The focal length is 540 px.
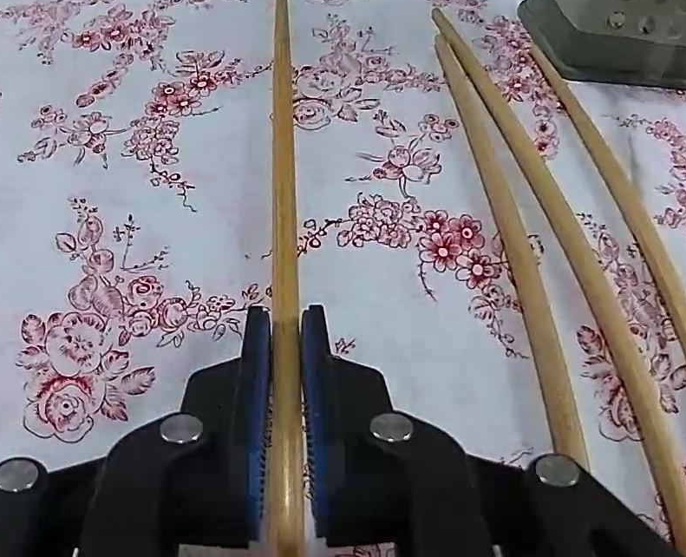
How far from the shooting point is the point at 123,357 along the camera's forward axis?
125 mm

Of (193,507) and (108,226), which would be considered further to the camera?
(108,226)

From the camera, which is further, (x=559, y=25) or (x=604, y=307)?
(x=559, y=25)

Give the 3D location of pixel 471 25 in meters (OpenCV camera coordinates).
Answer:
(0.059, -0.109, 0.212)

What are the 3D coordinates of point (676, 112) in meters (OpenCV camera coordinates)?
(0.154, -0.067, 0.200)

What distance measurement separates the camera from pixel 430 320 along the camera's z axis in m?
0.139

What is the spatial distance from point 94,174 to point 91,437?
83 millimetres

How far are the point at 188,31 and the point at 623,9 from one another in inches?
6.98

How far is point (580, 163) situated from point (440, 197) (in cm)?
5.9

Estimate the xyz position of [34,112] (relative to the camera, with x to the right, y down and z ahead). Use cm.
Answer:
(-11.1, -5.7, 16.2)

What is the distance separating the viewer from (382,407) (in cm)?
9.4

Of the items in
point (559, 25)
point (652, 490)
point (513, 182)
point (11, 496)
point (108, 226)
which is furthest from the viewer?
point (559, 25)

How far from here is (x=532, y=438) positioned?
0.411 ft

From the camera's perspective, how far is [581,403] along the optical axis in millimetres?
131

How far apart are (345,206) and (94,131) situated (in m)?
0.088

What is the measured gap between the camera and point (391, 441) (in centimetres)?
8.2

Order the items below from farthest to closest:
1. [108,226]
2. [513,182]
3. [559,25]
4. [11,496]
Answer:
[559,25], [513,182], [108,226], [11,496]

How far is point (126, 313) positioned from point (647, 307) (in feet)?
0.496

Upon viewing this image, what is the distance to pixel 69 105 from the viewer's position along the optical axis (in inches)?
6.53

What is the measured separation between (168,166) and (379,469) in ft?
0.380

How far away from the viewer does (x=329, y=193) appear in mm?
157

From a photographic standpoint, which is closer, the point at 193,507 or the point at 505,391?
the point at 193,507

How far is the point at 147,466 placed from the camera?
73 mm
